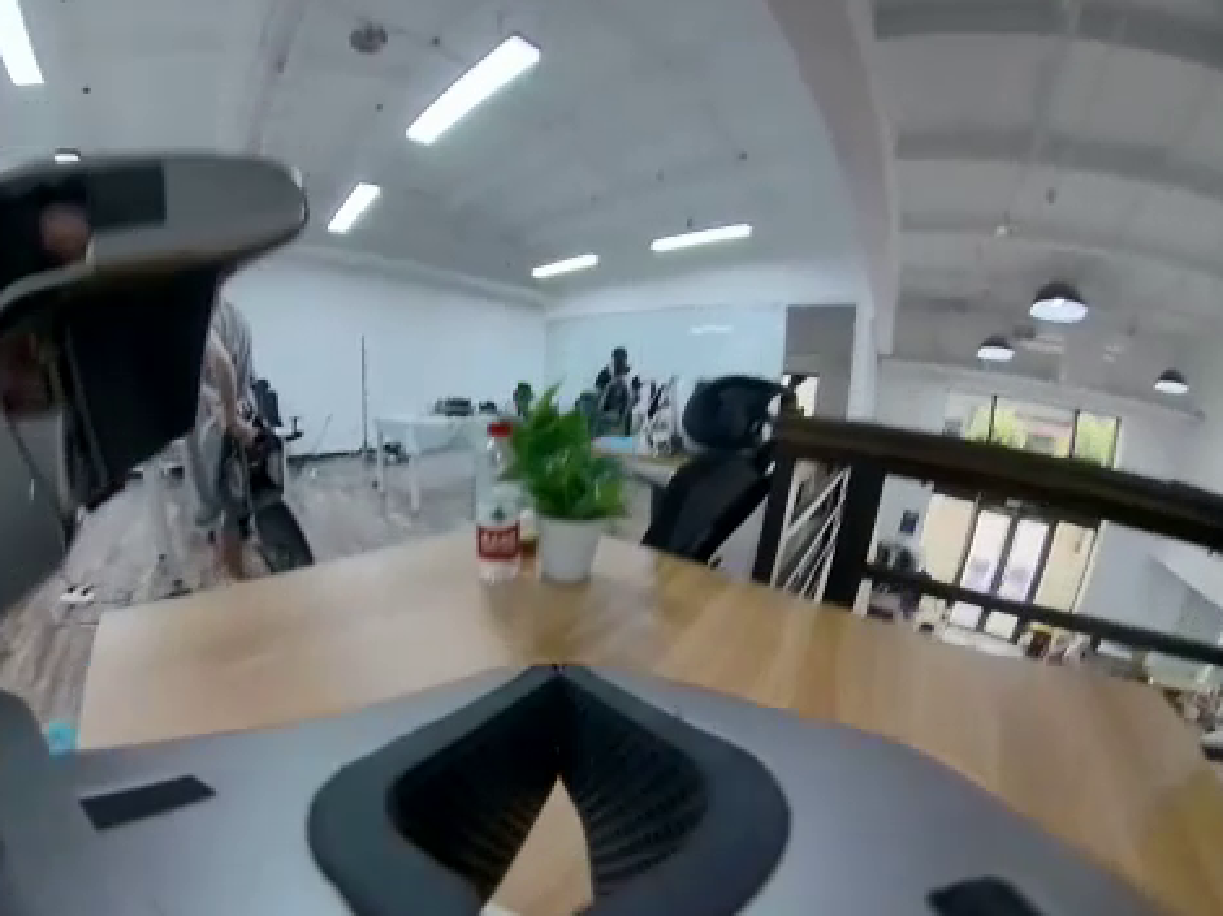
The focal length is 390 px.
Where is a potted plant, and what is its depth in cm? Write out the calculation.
Pixel: (576, 490)
Opposite edges: (541, 400), (593, 558)
Span in the image = √((593 - 541)² + (558 - 400)²) = 166 px
Actual span ≈ 24.8 cm
Depth = focal length · actual span / span in the image = 390 · 24.8 / 166 = 58.3 cm
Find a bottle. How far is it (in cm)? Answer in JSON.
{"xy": [493, 495], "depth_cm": 54.0}
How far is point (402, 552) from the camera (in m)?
0.66
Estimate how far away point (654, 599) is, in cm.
55.3
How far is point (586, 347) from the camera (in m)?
6.46
